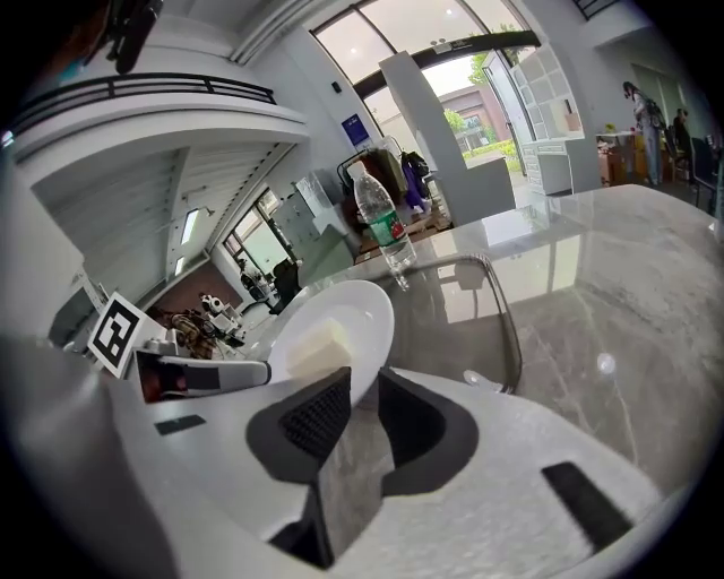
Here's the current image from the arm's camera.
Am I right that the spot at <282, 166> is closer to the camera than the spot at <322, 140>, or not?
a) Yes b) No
b
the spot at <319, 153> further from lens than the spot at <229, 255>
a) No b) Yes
a
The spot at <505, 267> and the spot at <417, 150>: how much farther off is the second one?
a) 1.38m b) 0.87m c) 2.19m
c
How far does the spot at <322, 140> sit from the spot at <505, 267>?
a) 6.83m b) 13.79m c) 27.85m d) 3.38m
d
